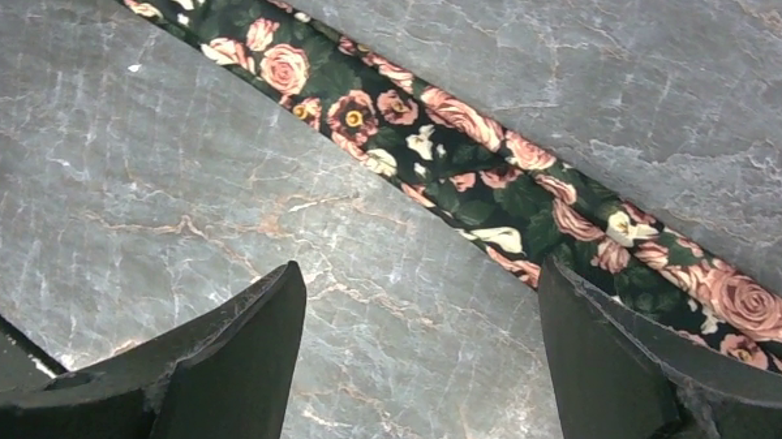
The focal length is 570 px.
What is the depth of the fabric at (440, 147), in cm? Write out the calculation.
True size ≈ 4.6 cm
Endpoints: (410, 197), (467, 105)
Apparent size = √((467 − 410)² + (197 − 105)²) = 108 px
Depth = focal length × true size ÷ apparent size = 570 × 4.6 ÷ 108 = 24.3 cm
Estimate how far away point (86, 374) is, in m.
0.08
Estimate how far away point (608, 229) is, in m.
0.23
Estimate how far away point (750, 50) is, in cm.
21.6
